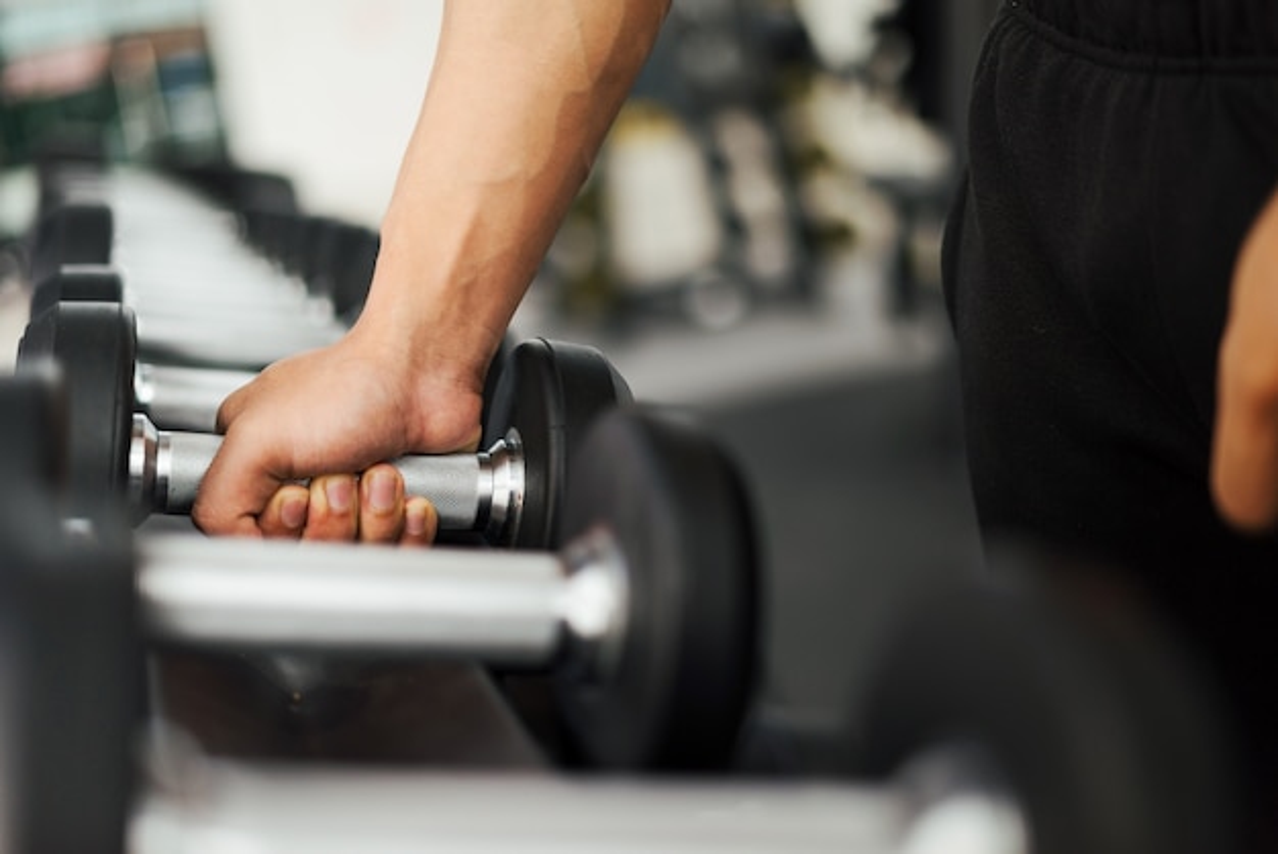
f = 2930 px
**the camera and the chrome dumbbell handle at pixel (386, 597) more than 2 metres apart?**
No.

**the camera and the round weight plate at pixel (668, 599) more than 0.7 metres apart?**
Yes.

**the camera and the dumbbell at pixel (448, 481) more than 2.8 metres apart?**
No.

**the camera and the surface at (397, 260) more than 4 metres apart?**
No.

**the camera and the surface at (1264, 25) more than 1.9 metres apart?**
No.

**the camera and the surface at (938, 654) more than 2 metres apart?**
No.

